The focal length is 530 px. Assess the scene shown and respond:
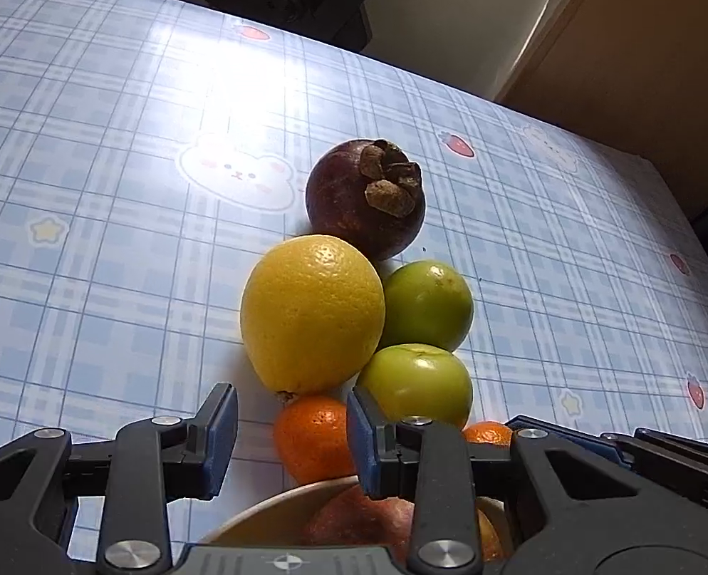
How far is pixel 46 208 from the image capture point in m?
0.213

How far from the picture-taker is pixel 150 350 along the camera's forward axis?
200 millimetres

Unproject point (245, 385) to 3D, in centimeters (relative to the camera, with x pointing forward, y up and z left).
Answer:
(21.0, -4.0, 4.3)

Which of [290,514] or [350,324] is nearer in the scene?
[290,514]

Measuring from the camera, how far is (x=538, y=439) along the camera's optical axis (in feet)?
0.317

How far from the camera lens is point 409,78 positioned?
17.36 inches

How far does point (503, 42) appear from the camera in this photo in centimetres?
117.4

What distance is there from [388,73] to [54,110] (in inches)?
11.00

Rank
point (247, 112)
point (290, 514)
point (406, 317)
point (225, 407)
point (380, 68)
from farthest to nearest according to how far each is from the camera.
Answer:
point (380, 68)
point (247, 112)
point (406, 317)
point (290, 514)
point (225, 407)

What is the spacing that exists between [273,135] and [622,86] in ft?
1.577

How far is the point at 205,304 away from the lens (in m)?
0.223

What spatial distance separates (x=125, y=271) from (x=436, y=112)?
295mm

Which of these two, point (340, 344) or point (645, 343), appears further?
point (645, 343)

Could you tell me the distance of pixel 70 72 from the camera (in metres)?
0.271

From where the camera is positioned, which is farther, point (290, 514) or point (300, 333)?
point (300, 333)

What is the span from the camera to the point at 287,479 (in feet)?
0.636

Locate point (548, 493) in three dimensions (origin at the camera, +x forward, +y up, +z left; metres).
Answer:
(0.075, -0.032, -0.031)

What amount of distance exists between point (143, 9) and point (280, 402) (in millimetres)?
317

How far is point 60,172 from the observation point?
227 millimetres

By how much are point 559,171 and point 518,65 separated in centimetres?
24.4

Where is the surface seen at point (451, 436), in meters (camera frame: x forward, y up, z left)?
(0.100, -0.029, -0.019)

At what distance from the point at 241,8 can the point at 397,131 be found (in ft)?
2.577

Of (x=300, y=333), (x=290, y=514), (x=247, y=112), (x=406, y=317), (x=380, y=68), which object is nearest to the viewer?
(x=290, y=514)
